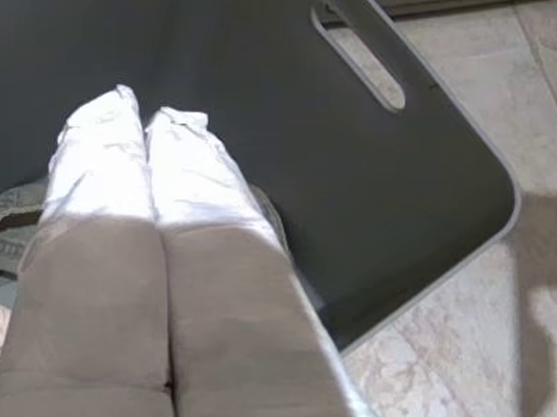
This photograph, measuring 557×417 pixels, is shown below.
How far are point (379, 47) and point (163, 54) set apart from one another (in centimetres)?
20.6

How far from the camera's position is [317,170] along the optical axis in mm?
652

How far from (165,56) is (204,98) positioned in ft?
0.20

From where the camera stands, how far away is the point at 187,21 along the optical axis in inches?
25.23

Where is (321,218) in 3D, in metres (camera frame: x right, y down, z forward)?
(0.026, 0.007, 0.683)

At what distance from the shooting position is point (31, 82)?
578mm

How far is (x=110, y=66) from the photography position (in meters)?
0.63

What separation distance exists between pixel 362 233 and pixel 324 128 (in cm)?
8.0

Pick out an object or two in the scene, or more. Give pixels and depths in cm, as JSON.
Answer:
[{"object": "basket", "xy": [2, 52], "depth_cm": 52.4}]

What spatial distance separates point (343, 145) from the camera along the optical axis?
60.8cm

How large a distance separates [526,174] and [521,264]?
0.276 feet

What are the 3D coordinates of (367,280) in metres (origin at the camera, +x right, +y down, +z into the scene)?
(0.056, 0.049, 0.657)

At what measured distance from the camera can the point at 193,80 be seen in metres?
0.72

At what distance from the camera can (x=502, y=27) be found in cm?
90.7

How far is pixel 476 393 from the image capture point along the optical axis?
2.542 feet
